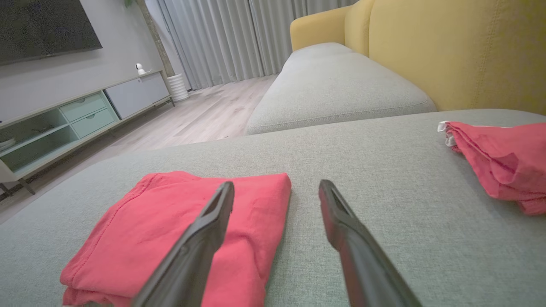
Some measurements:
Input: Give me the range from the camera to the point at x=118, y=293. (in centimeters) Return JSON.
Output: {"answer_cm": 18.1}
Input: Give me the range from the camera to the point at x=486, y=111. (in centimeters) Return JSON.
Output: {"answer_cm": 37.2}
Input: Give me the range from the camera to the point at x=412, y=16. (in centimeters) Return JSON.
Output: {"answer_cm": 68.0}
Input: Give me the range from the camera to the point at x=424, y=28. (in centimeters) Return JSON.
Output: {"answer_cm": 60.6}
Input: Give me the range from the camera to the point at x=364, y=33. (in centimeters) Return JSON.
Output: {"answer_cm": 136.1}
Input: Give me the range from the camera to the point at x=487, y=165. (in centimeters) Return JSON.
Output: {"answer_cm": 18.8}
